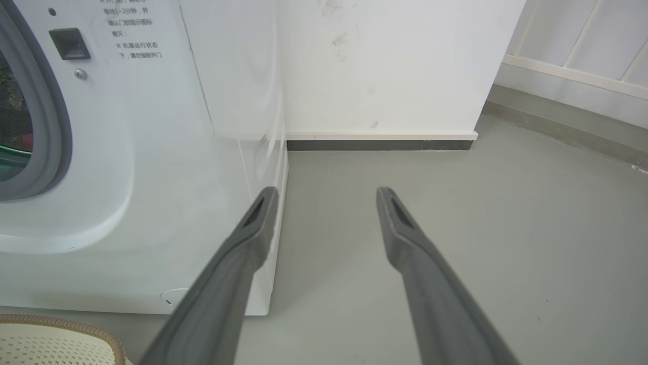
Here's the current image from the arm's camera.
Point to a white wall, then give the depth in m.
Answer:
(379, 66), 0.761m
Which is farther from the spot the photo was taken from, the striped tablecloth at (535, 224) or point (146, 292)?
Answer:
Not in the image
